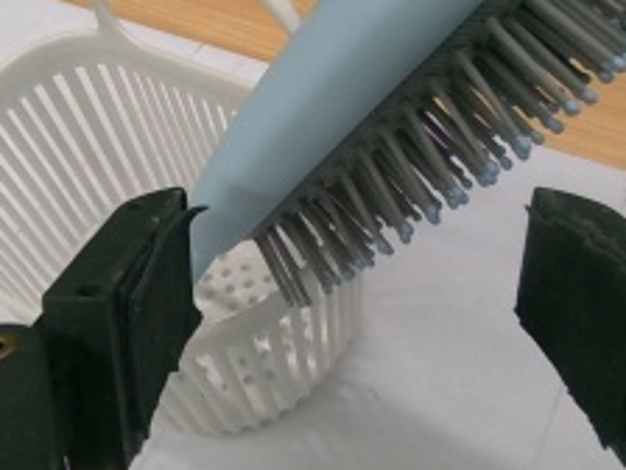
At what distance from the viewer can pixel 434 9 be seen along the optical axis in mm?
80

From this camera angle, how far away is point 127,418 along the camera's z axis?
0.077 metres

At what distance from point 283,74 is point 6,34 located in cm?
35.0

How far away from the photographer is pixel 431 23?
3.18 inches

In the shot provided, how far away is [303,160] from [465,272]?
16.3 centimetres

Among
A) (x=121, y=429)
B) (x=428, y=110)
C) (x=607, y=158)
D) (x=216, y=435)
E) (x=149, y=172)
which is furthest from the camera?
(x=607, y=158)

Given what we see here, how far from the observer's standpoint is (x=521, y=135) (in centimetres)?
9.5

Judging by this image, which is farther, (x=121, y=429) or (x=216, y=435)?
(x=216, y=435)

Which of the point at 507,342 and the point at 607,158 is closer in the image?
the point at 507,342

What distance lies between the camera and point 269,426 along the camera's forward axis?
0.719ft

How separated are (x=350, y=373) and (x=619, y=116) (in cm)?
20.8

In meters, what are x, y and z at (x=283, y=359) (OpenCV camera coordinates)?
(-0.009, 0.037, 0.180)

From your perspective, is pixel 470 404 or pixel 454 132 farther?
pixel 470 404

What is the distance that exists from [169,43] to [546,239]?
1.018 ft

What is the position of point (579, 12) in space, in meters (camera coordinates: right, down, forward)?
(0.038, -0.032, 0.085)

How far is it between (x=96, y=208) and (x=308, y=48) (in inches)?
7.28

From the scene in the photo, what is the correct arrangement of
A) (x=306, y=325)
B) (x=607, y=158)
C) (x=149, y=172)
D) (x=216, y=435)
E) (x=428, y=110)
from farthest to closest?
(x=607, y=158) > (x=149, y=172) > (x=216, y=435) > (x=306, y=325) > (x=428, y=110)

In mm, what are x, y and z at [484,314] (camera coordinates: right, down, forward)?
(67, 31, 238)

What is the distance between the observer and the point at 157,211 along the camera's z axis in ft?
0.318

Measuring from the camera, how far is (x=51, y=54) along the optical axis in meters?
0.214

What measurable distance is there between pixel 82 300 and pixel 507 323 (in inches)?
7.68

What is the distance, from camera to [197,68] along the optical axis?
0.641 ft

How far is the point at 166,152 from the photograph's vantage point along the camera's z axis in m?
0.246
